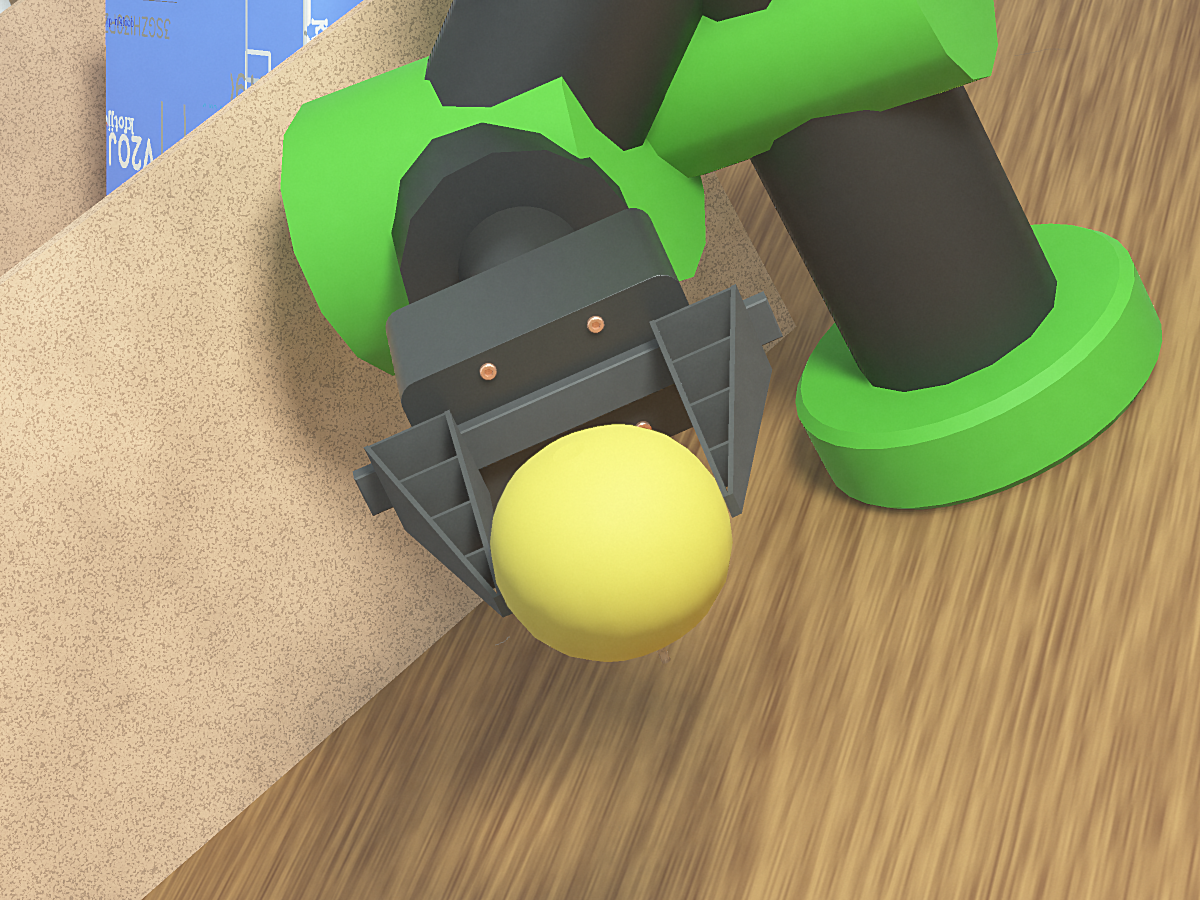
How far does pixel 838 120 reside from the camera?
41.00 inches

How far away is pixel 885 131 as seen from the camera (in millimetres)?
1045

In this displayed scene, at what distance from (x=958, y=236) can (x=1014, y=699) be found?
0.579 ft

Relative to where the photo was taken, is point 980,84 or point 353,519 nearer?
point 353,519

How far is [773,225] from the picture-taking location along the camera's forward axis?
4.433 ft

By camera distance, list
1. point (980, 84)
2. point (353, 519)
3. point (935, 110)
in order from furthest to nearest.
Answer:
point (980, 84)
point (353, 519)
point (935, 110)

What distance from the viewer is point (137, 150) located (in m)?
1.28

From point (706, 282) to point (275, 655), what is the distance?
0.766ft

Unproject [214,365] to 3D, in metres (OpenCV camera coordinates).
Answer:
(-0.140, -0.031, 1.118)

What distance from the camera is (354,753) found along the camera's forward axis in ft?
3.77

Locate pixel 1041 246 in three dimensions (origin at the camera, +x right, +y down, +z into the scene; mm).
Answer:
(164, -75, 1142)

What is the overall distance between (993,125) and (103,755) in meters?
0.48

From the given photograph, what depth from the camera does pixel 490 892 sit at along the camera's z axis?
1031 mm

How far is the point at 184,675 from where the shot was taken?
1.13m

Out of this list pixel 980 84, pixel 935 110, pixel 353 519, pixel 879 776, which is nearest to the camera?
pixel 879 776

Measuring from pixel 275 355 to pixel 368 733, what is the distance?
0.481ft

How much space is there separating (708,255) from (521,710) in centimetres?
21.9

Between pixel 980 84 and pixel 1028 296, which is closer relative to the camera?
pixel 1028 296

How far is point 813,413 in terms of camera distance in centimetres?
112.0

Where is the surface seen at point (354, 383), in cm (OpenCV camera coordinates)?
(-9.2, -2.5, 115.2)

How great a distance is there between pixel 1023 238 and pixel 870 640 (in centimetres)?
15.7

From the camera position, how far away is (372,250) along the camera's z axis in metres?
1.03
